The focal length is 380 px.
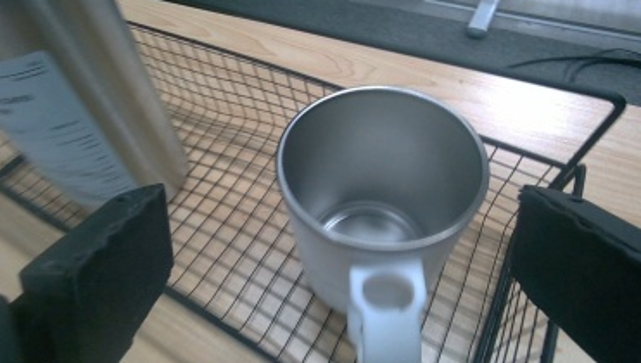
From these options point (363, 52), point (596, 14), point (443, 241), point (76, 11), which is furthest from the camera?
point (596, 14)

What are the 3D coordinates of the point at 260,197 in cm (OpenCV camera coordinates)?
(-4.4, 1.2, 26.8)

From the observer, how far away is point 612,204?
0.255 metres

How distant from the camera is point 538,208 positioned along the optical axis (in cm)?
8.3

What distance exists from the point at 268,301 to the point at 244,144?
13.0cm

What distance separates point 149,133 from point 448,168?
0.176 metres

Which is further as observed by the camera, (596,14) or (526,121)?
(596,14)

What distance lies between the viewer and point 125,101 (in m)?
0.203

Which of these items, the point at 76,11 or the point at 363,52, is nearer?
the point at 76,11

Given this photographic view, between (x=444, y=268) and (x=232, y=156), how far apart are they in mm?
174

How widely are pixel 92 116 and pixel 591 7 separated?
1.946m

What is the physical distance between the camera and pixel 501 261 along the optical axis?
9.16 inches

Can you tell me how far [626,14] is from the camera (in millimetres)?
1514

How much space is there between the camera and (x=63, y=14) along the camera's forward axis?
0.158 meters

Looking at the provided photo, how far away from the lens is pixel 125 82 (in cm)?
20.0

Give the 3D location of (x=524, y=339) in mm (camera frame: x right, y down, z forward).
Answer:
(111, 86, 208)

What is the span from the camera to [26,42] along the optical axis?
15.2 centimetres

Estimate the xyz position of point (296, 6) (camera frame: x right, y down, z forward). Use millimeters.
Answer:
(-107, -771, 1634)

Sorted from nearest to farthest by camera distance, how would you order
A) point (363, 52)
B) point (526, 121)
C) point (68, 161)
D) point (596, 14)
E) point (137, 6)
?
point (68, 161) → point (526, 121) → point (363, 52) → point (137, 6) → point (596, 14)

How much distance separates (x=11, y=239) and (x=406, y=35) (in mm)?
1475

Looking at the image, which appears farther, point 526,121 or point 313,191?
point 526,121

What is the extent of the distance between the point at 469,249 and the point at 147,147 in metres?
0.211

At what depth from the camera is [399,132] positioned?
0.196m
